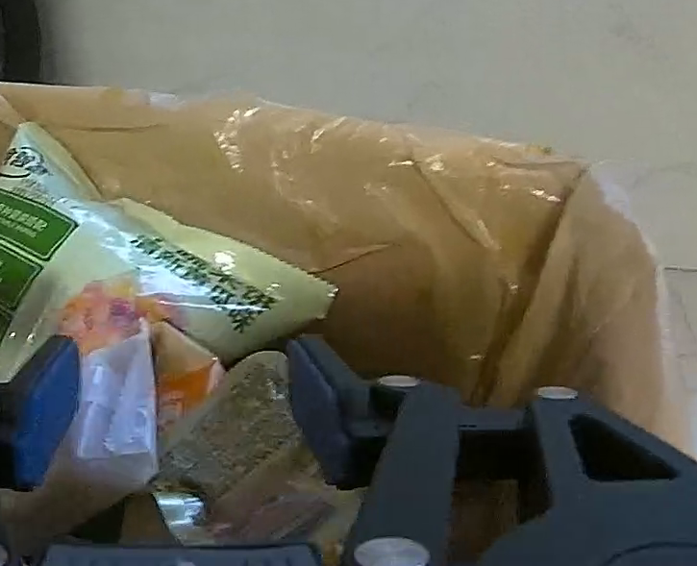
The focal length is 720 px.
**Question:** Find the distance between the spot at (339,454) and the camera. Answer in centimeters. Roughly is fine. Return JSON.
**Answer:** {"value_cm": 10}

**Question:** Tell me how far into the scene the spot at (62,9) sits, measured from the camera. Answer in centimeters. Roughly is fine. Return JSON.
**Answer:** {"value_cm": 125}

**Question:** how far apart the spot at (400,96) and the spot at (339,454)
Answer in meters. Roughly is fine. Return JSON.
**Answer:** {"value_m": 1.26}

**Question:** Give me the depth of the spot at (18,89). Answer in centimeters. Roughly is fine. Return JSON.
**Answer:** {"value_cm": 29}

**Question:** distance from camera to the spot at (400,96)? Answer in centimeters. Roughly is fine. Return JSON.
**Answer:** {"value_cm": 130}

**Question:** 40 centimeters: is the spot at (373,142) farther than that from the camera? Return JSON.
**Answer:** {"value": false}

